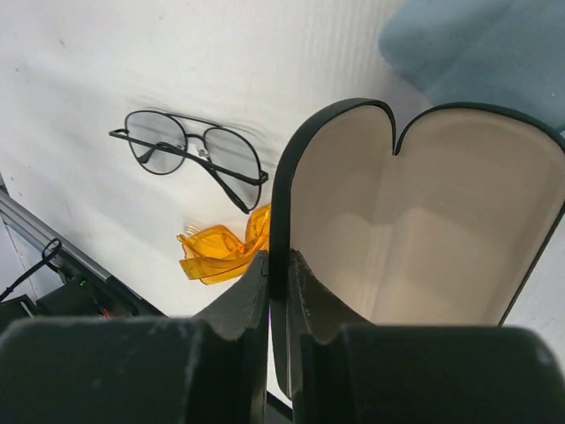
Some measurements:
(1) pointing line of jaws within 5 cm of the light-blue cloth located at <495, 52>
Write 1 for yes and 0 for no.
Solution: 0
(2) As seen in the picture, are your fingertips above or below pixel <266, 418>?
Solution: above
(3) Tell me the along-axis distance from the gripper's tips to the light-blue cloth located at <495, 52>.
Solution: 4.5 cm
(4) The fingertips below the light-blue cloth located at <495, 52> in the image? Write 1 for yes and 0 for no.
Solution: 1
